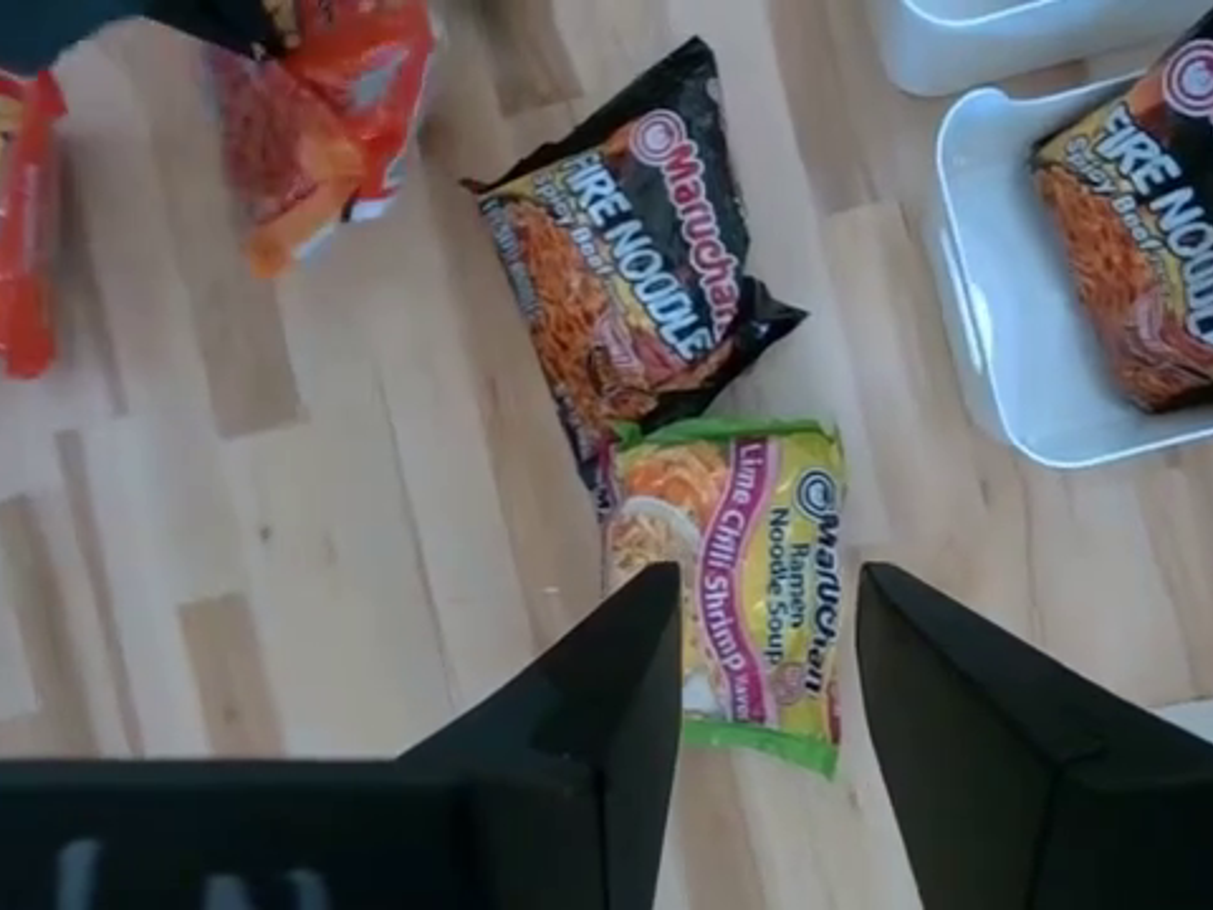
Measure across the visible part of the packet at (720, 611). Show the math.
Actual size ≈ 14.2 cm
Edges: (718, 744), (725, 421)
Apparent size = sqrt((725 - 718)^2 + (744 - 421)^2) = 323 px
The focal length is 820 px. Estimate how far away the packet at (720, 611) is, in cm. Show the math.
Depth = focal length * actual size / apparent size = 820 * 14.2 / 323 = 36.0 cm
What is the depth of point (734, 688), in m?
0.35
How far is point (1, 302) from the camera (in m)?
0.36
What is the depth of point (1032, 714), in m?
0.07
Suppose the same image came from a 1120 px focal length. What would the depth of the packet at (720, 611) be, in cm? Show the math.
Depth = focal length * actual size / apparent size = 1120 * 14.2 / 323 = 49.2 cm
